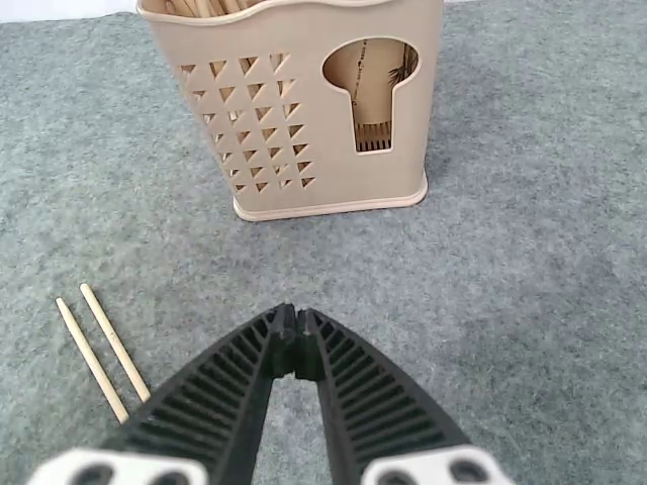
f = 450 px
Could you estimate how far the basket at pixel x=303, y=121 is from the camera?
26.3cm.

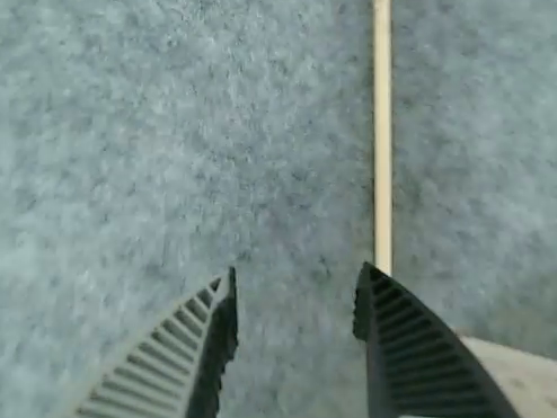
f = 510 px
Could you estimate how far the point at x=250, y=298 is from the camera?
17.9cm.

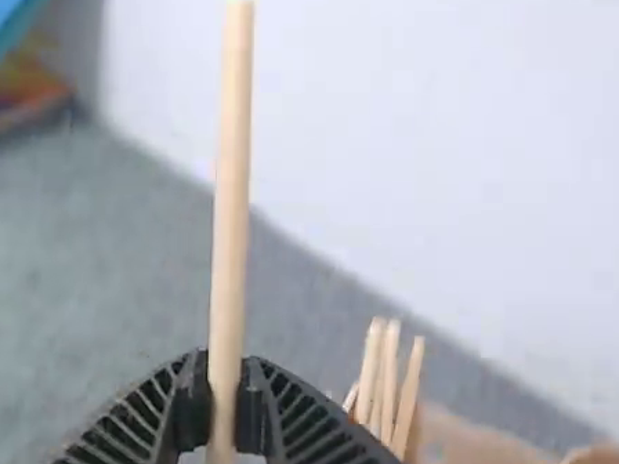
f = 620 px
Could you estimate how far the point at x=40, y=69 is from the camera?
64.1cm.

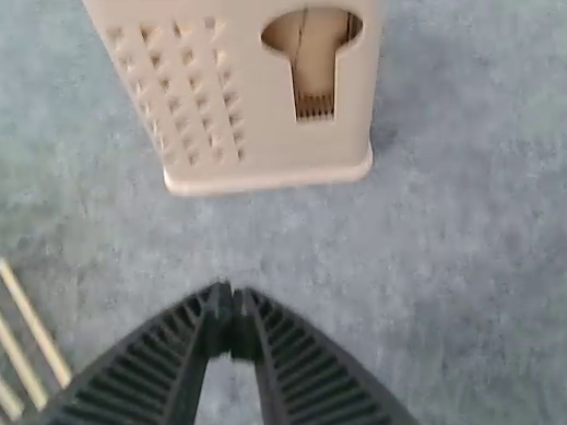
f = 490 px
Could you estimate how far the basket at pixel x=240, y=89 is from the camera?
26.5cm.

